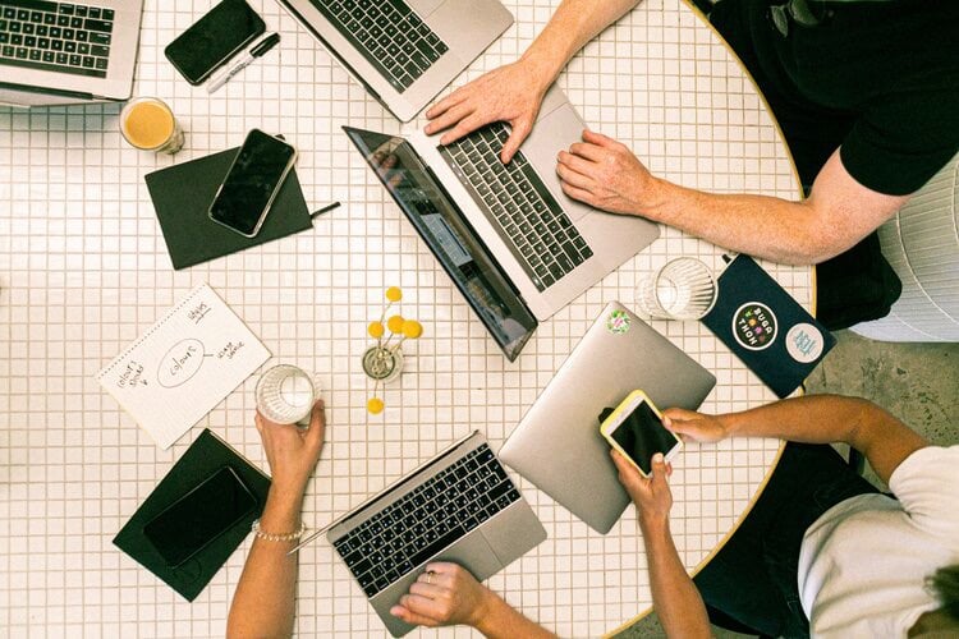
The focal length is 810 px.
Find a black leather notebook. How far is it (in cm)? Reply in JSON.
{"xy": [178, 488], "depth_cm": 116.7}
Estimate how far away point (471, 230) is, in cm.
118.2
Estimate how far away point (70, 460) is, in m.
1.164
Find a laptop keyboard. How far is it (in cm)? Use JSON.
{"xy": [427, 520], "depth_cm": 118.1}
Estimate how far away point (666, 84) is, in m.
1.255
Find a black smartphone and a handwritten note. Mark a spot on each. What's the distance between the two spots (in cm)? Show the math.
Black smartphone: at (200, 516), depth ~ 115.8 cm
Handwritten note: at (183, 366), depth ~ 116.8 cm
Gap across the image ~ 21.7 cm
Depth gap = 116.8 - 115.8 = 1.0 cm
Total distance = sqrt(gap across the image**2 + depth gap**2) = sqrt(21.7**2 + 1.0**2) = 21.7 cm
